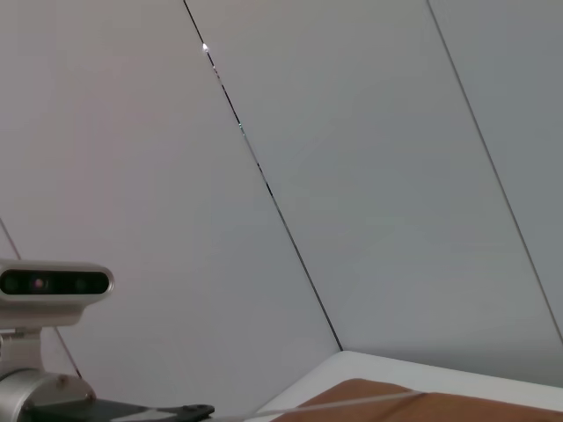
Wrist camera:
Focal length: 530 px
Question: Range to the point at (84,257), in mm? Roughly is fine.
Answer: approx. 862 millimeters

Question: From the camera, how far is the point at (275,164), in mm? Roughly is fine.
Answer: approx. 951 millimeters

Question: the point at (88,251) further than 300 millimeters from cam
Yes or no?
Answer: yes

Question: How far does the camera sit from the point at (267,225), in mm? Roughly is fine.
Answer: approx. 968 millimeters

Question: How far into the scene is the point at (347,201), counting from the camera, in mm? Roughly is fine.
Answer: approx. 858 millimeters

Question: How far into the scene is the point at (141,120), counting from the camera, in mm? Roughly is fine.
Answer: approx. 897 millimeters

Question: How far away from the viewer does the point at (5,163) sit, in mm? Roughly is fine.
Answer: approx. 828 millimeters

